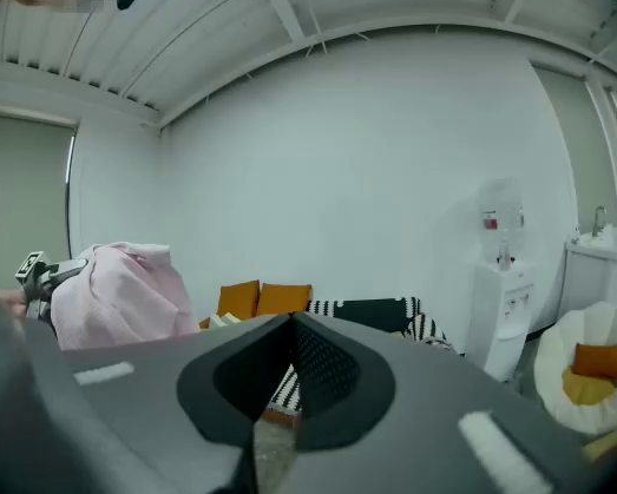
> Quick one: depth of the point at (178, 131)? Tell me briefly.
Estimated at 1.81 m.
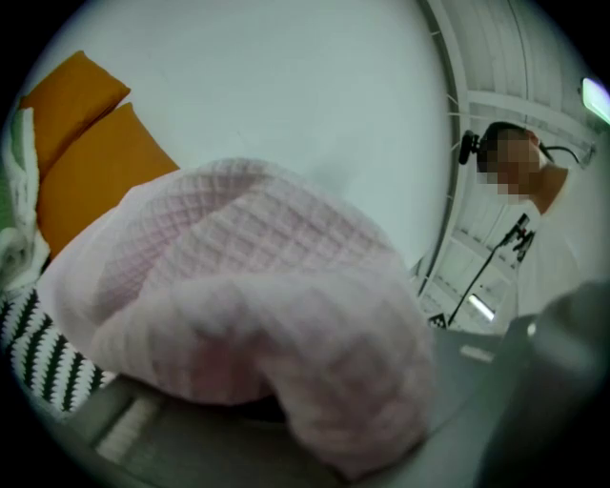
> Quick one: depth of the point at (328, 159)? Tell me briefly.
Estimated at 0.72 m.
